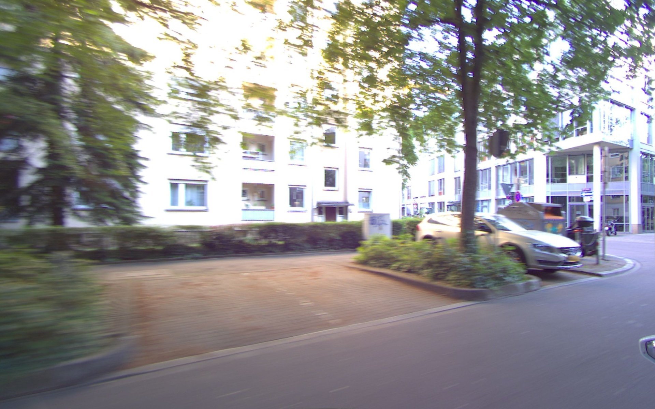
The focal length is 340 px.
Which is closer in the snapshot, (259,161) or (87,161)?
(87,161)

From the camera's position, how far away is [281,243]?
462 inches

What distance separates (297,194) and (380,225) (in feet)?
30.4

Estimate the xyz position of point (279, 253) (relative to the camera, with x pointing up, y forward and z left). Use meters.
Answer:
(-1.46, 10.91, 1.63)

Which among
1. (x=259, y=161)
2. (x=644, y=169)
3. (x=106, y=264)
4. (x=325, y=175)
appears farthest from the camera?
(x=644, y=169)

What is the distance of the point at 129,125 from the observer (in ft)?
31.3

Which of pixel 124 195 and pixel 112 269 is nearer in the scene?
pixel 112 269

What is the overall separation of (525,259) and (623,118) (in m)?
27.4

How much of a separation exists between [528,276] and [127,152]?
12906mm

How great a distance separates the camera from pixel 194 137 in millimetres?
8311

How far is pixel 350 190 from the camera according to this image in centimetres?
2272

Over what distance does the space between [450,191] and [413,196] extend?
1079 centimetres

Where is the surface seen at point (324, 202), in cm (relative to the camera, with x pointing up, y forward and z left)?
(25, 2209, 37)

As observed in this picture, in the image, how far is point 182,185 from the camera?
58.4 feet

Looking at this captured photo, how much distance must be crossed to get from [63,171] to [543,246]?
1299 cm

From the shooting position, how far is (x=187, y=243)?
1026cm

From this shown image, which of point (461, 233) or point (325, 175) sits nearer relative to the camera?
point (461, 233)

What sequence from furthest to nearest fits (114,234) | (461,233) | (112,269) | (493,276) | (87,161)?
(87,161), (114,234), (112,269), (461,233), (493,276)

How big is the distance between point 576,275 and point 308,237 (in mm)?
8020

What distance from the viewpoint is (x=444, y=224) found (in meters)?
10.3

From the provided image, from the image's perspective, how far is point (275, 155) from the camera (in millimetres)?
20030

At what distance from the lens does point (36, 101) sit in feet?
31.1

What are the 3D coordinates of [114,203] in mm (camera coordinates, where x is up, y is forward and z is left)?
(98, 11630, 7467)
